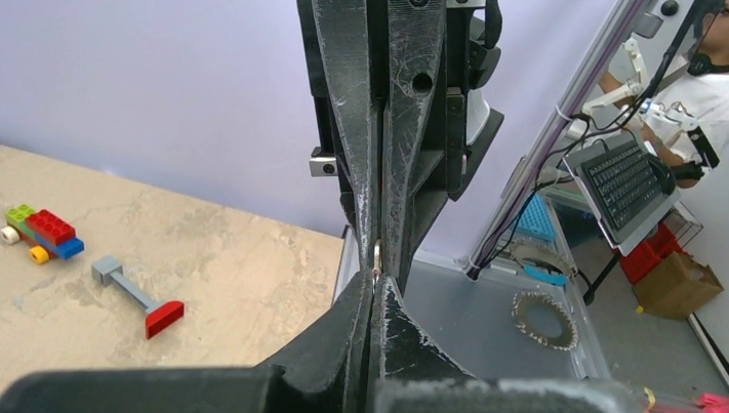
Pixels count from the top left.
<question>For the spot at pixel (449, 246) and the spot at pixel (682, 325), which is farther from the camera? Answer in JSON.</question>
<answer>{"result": "spot at pixel (682, 325)"}</answer>
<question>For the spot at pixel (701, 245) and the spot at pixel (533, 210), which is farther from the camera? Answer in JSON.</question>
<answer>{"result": "spot at pixel (701, 245)"}</answer>
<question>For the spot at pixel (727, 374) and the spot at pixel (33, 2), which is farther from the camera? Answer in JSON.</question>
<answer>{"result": "spot at pixel (727, 374)"}</answer>
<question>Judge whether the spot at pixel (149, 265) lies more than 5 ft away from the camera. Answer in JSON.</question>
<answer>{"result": false}</answer>
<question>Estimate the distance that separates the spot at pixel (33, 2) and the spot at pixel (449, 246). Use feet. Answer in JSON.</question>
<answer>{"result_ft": 3}</answer>
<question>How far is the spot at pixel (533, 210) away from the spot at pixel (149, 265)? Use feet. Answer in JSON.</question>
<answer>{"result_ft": 3}</answer>
